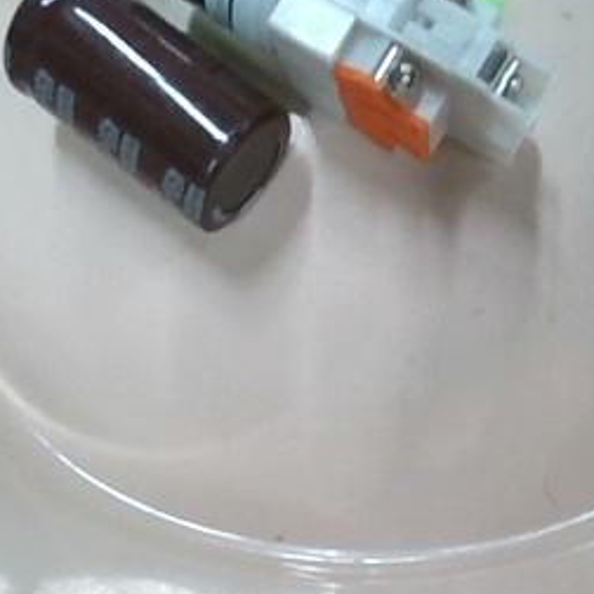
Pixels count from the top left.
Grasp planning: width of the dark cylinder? 3.0 cm, roughly.
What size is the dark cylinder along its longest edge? Looks like 6.4 cm.
